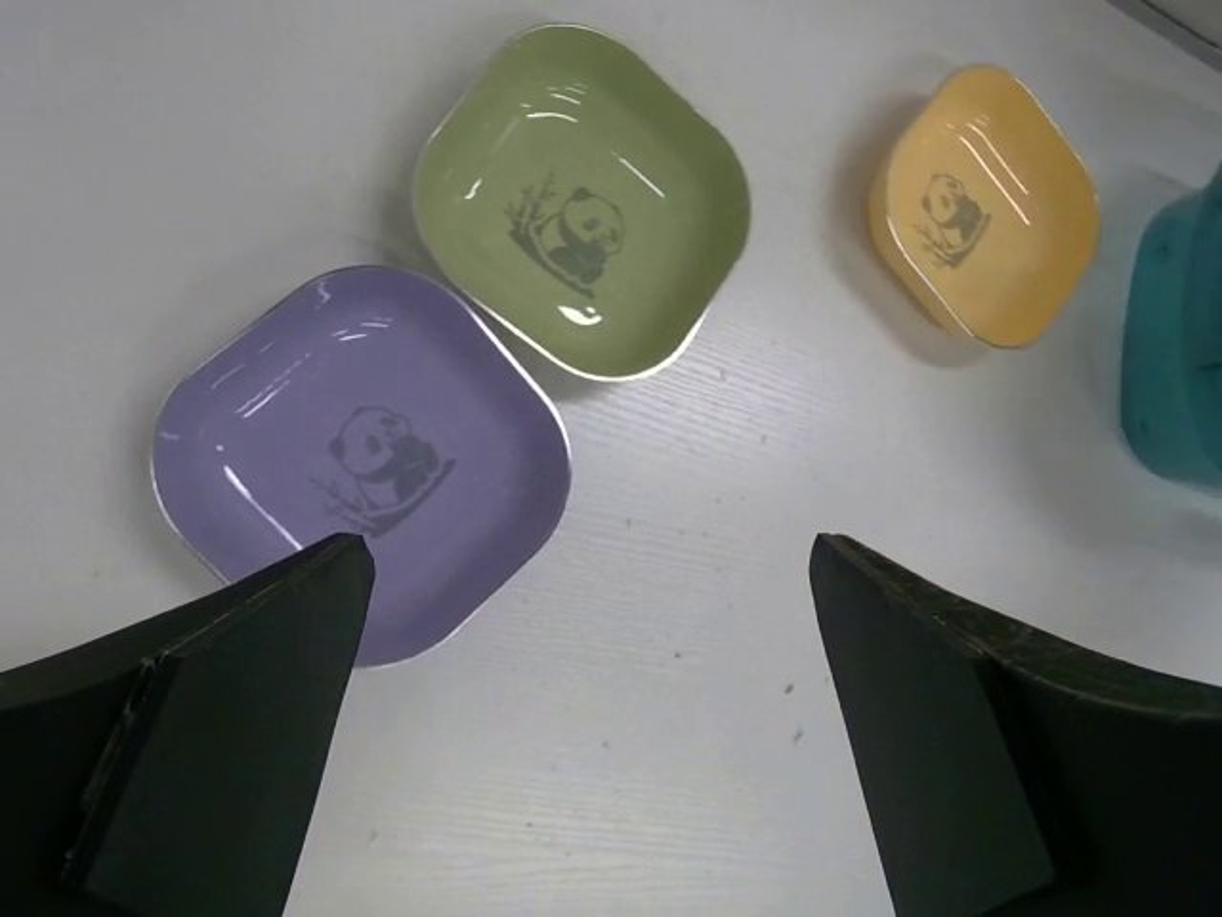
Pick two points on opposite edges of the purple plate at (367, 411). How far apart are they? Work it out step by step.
Physical size ≈ 14.8 cm
Opposite edges: (241, 336), (489, 593)
Size in the image = √((489 - 241)² + (593 - 336)²) = 357 px
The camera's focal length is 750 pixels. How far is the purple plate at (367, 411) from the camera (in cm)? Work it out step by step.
Depth = focal length × physical size / size in the image = 750 × 14.8 / 357 = 31.1 cm
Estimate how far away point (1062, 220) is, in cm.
45.3
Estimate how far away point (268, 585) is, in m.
0.112
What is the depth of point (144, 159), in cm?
29.9
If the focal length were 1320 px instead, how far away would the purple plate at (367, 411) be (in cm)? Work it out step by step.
Depth = focal length × physical size / size in the image = 1320 × 14.8 / 357 = 54.7 cm
